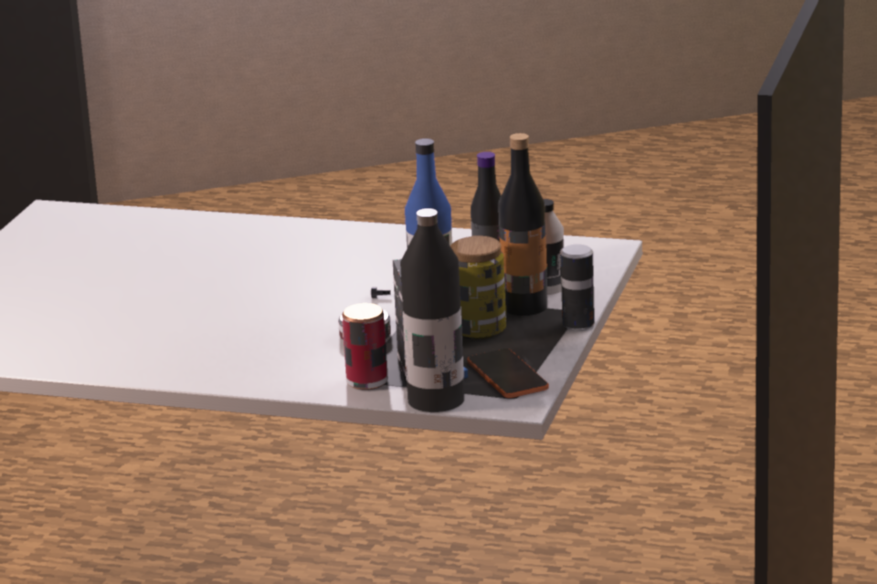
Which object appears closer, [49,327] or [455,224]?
[49,327]

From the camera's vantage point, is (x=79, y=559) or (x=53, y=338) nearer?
(x=53, y=338)

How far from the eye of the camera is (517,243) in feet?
13.480

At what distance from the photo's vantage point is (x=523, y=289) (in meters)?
4.140

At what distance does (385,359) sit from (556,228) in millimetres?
444

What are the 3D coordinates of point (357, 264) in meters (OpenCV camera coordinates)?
(-0.141, -0.049, 4.395)

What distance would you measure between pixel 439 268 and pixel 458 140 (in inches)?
130.10

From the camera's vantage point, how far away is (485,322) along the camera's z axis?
4.065 m

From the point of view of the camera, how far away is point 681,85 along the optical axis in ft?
23.484

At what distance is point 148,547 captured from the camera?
198.98 inches

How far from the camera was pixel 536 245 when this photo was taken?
4117 millimetres

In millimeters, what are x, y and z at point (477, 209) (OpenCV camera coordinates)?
(65, -138, 4221)

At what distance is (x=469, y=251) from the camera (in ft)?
13.238

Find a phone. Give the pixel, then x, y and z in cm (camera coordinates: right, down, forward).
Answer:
[508, 373], at (10.9, 12.8, 393.9)

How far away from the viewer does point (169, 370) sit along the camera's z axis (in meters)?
4.029

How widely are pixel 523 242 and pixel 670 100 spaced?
3139 millimetres

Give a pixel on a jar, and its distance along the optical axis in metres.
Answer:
(480, 286), 4.039 metres

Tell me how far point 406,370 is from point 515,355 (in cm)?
22.8
